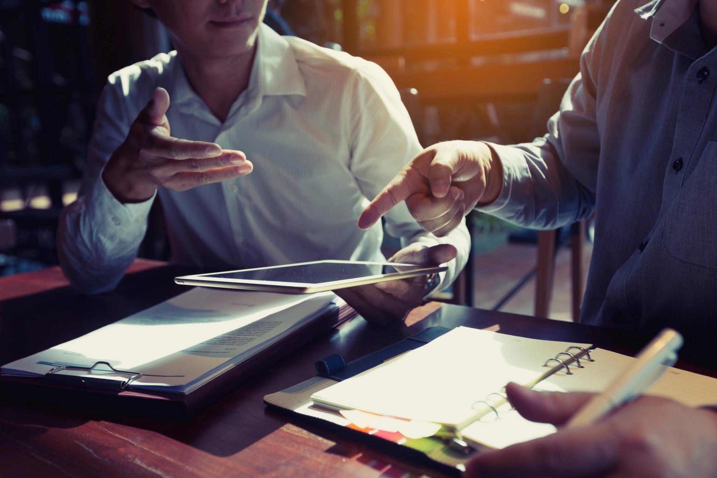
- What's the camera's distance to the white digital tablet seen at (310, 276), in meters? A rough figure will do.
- ~0.73 m.
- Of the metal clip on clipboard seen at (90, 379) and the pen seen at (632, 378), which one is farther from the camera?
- The metal clip on clipboard.
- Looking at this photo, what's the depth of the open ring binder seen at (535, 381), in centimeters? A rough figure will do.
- ~63 cm.
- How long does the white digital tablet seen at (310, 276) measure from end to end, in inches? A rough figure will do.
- ~10 in.
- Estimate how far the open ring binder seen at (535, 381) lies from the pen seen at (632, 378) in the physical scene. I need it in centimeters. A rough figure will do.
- ~20 cm.
